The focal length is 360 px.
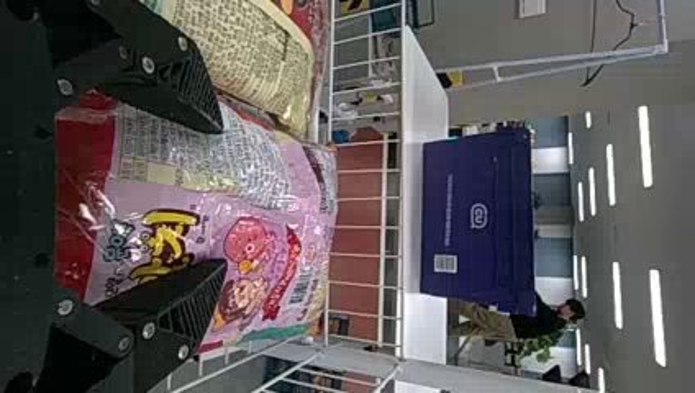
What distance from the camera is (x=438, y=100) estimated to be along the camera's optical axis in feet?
4.680

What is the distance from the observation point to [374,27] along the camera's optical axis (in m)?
1.705

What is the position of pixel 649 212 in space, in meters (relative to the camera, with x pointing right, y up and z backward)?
(4.169, -0.240, -4.947)

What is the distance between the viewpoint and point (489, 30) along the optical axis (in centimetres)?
196.5

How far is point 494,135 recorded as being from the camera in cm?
107.7

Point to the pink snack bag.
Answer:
(286, 194)

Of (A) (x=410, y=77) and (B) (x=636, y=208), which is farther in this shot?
(B) (x=636, y=208)

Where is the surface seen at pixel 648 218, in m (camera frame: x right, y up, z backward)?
(4.212, -0.338, -5.026)

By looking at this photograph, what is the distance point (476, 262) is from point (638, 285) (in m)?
6.050

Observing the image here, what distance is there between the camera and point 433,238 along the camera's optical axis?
1.126 m

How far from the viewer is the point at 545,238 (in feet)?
30.162

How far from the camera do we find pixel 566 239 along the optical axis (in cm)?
895.5

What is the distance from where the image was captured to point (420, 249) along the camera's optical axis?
114.1cm

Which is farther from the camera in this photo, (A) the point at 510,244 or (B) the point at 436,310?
(B) the point at 436,310

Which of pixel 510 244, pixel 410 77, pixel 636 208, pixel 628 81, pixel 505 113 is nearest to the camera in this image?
pixel 510 244

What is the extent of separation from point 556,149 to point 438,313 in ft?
29.597

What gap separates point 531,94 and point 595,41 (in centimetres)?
39.2

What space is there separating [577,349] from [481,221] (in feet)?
32.142
